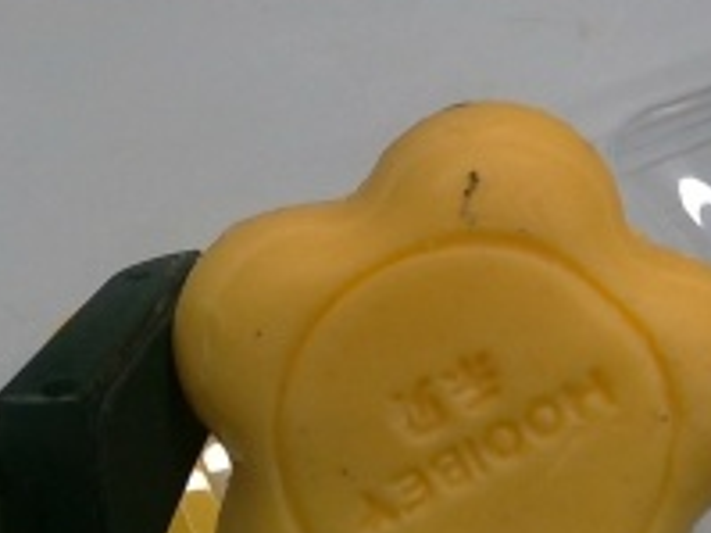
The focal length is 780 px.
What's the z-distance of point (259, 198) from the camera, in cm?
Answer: 22.5cm
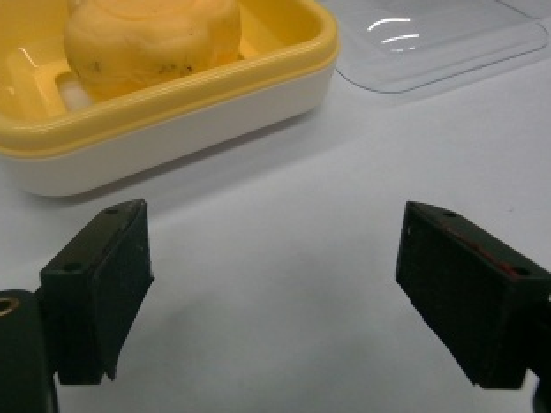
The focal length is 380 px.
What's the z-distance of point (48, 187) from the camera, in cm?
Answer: 11.5cm
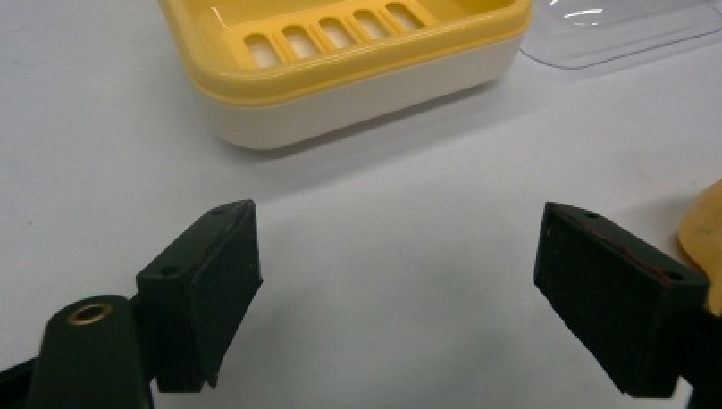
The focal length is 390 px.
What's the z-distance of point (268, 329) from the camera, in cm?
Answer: 10.8cm
